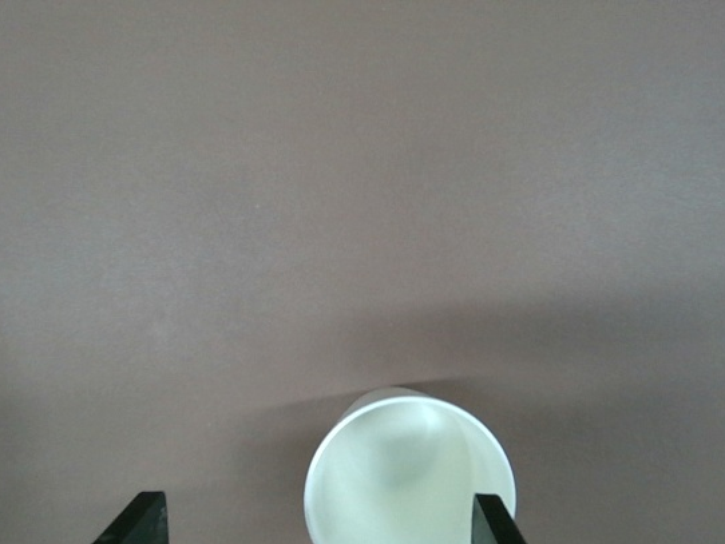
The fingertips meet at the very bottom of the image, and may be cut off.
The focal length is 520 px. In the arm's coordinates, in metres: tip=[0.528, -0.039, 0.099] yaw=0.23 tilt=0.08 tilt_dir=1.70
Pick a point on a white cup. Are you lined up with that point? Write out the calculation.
White cup: at (399, 468)
Where the gripper would land: (325, 480)
Offset right in the image ≈ 0.035 m
Offset up in the image ≈ -0.013 m (measured in the arm's xy plane; from this camera angle, the point appears above the landing spot)
Image right, in the arm's axes = (cos(yaw), sin(yaw)) = (cos(0.23), sin(0.23)) = (0.974, 0.228)
Image up, in the arm's axes = (-sin(yaw), cos(yaw)) = (-0.228, 0.974)
Move = offset right × image right + offset up × image up = 0.035 × (0.974, 0.228) + (-0.013) × (-0.228, 0.974) = (0.037, -0.005) m
Target = tip + move = (0.528, -0.039) + (0.037, -0.005) = (0.565, -0.044) m
Distance to move = √(0.037² + (-0.005)²) = 0.037 m
Lined up (within 0.02 m)? 0.037 ≥ 0.02, so no
